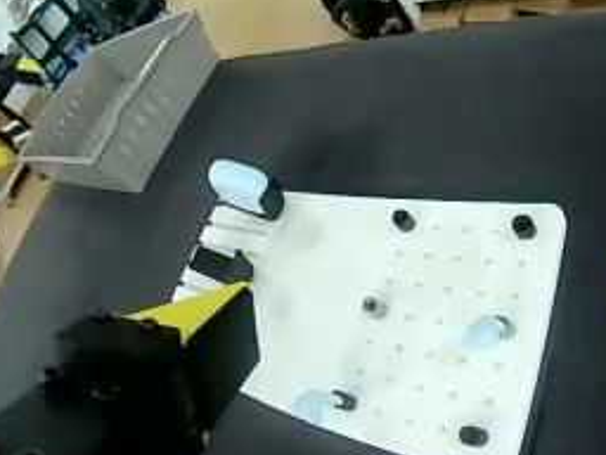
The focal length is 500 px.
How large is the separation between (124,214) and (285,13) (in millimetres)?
2021

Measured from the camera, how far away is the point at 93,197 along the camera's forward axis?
644mm

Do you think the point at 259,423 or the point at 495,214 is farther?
the point at 259,423

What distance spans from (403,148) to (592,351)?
0.675 feet

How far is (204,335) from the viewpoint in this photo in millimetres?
96

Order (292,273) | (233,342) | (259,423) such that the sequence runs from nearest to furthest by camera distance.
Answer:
(233,342)
(259,423)
(292,273)

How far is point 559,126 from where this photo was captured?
291 mm

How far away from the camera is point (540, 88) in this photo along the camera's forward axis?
315mm

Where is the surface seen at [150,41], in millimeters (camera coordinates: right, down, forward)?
(-242, -259, 694)

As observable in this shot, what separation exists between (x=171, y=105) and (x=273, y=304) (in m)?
0.333

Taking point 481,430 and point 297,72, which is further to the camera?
point 297,72

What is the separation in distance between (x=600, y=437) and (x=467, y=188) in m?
0.180

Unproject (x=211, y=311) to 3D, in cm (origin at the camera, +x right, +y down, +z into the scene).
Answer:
(-1.9, 1.7, 10.1)

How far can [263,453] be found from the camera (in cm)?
30.8

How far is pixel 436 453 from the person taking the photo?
241 millimetres

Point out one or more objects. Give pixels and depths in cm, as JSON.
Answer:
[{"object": "case", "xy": [245, 193], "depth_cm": 37.5}]

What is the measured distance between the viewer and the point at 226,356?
10.4 centimetres

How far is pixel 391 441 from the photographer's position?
0.260 m
